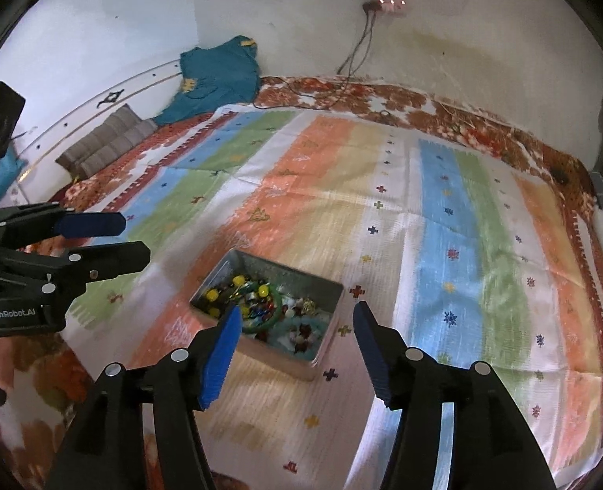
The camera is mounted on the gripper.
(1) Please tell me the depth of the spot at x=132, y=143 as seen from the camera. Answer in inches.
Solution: About 25.6 inches from the camera.
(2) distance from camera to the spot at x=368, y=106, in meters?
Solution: Somewhere near 0.741 meters.
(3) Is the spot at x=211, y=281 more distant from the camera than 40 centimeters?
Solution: No
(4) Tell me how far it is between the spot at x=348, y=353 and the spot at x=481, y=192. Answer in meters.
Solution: Looks like 0.491 meters.
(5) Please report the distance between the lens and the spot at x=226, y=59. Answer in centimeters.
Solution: I'd estimate 86.2 centimeters.
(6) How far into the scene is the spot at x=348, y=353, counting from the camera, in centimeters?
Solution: I'd say 24.6 centimeters.
